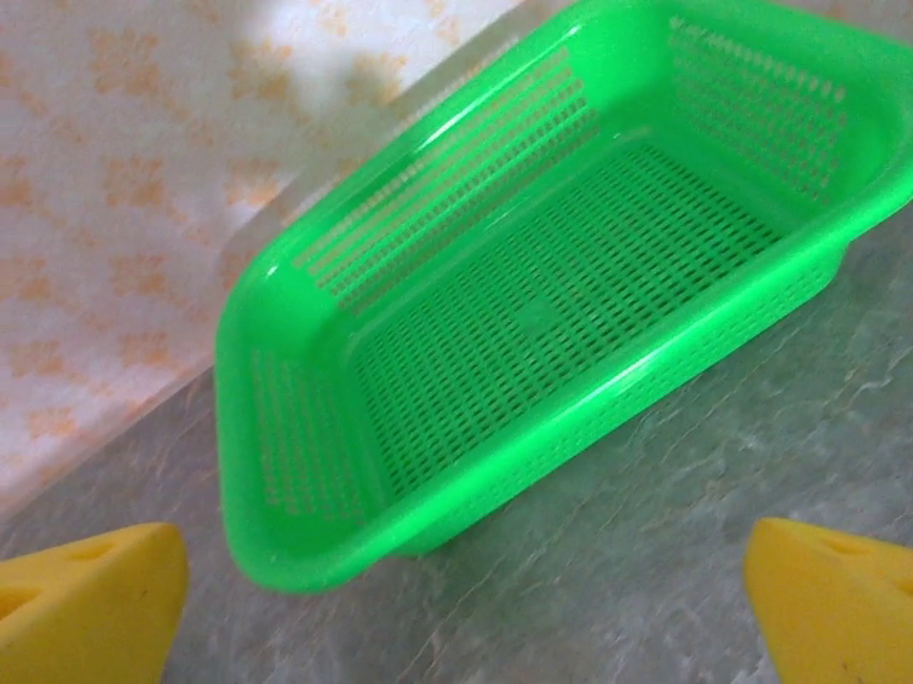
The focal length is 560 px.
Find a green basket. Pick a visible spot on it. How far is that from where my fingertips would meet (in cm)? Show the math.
Where the fingertips would meet: pixel (464, 546), depth ≈ 9.3 cm
Green basket: pixel (661, 171), depth ≈ 38.0 cm
Forward = object depth − fingertip depth = 38.0 − 9.3 = 28.7 cm
Right of the fingertips ≈ 13.6 cm
Down from the fingertips ≈ -14.9 cm
Straight-line distance = √(forward² + right² + down²) = √(28.7² + 13.6² + (-14.9)²) = 35.1 cm
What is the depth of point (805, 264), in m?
0.204
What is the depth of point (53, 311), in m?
0.515
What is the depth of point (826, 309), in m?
0.284
